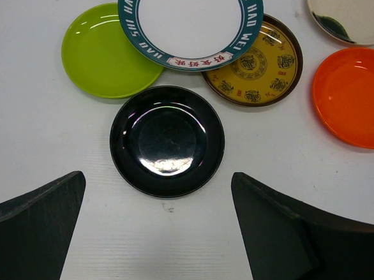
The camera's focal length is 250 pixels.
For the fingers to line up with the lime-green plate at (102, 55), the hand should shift 3.5 inches to the left.
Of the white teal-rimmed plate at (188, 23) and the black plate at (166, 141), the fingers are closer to the black plate.
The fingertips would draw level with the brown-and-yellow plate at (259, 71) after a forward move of 9.2 inches.
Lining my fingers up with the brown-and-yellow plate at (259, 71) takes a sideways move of 5.4 inches to the right.
